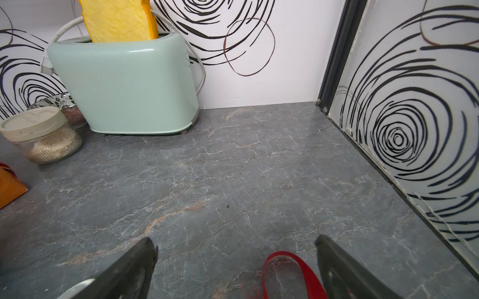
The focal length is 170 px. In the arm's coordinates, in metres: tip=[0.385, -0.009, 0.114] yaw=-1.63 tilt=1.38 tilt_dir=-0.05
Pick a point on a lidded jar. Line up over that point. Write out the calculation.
Lidded jar: pixel (39, 134)
Going straight down, the gripper lands: below the picture
Error right in the picture: about -0.327 m
Error up in the picture: about 0.186 m
Picture right, in the arm's axes = (cos(yaw), sin(yaw)) = (cos(-1.63), sin(-1.63)) = (-0.059, -0.998)
Picture up, in the arm's axes = (-sin(yaw), cos(yaw)) = (0.998, -0.059)
Move = error right * picture right + error up * picture up = -0.327 * (-0.059, -0.998) + 0.186 * (0.998, -0.059) = (0.205, 0.315) m
Goal = tip + move = (0.385, -0.009) + (0.205, 0.315) = (0.590, 0.306) m
Distance to move = sqrt(0.205^2 + 0.315^2) = 0.376 m
Lined up before moving (within 0.02 m)? 0.376 >= 0.02, so no
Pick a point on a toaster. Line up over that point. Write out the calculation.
Toaster: pixel (129, 83)
Going straight down, the gripper lands: below the picture
Error right in the picture: about -0.176 m
Error up in the picture: about 0.239 m
Picture right, in the arm's axes = (cos(yaw), sin(yaw)) = (cos(-1.63), sin(-1.63)) = (-0.059, -0.998)
Picture up, in the arm's axes = (-sin(yaw), cos(yaw)) = (0.998, -0.059)
Move = error right * picture right + error up * picture up = -0.176 * (-0.059, -0.998) + 0.239 * (0.998, -0.059) = (0.249, 0.162) m
Goal = tip + move = (0.385, -0.009) + (0.249, 0.162) = (0.634, 0.153) m
Distance to move = sqrt(0.249^2 + 0.162^2) = 0.297 m
Lined up before moving (within 0.02 m)? 0.297 >= 0.02, so no
